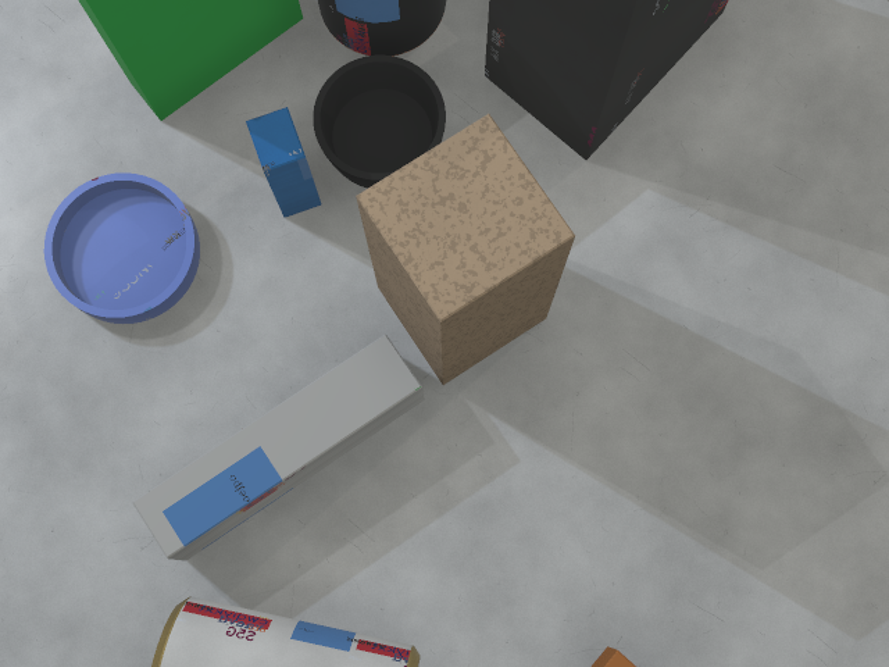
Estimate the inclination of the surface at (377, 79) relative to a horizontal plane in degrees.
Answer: 80°
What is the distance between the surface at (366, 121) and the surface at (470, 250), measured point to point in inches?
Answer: 8 in
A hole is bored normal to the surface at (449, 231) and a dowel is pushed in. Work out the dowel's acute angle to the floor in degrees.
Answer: 90°
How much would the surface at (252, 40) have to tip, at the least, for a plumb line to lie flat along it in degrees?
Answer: 0°
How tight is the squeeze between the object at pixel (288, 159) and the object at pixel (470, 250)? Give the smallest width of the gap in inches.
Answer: 2 in
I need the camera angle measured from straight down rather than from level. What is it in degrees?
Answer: 12°
